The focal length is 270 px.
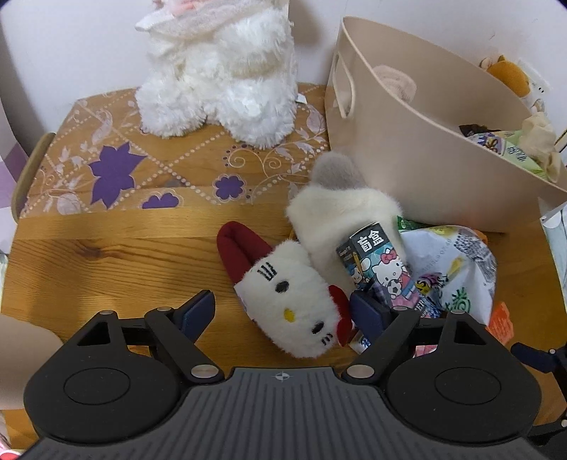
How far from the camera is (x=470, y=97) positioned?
0.263 meters

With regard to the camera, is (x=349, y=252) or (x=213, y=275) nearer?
(x=349, y=252)

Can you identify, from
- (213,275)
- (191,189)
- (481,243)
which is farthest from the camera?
(191,189)

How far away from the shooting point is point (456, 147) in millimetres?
122

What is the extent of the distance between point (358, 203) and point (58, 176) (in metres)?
0.294

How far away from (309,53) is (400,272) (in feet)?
0.944

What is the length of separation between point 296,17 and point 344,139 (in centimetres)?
18.3

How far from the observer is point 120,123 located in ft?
0.797

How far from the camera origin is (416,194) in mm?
173

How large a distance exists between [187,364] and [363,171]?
0.532ft

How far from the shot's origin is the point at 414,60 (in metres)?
0.239

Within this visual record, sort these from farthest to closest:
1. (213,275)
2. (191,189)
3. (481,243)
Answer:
(191,189) → (213,275) → (481,243)

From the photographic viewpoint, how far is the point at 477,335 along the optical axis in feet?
0.224

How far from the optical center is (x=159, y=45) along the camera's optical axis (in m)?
0.156

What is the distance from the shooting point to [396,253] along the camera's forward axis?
0.152 meters

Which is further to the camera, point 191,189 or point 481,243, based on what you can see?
point 191,189

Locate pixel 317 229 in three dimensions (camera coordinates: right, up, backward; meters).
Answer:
(0.022, 0.003, -0.172)

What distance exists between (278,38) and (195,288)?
7.70 inches

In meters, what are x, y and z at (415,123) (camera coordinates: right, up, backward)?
(0.071, 0.059, -0.120)

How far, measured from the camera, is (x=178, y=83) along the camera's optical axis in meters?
0.192

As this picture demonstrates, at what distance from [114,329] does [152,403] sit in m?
0.042

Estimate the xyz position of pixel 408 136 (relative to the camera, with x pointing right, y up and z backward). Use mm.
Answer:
(70, 55, -130)
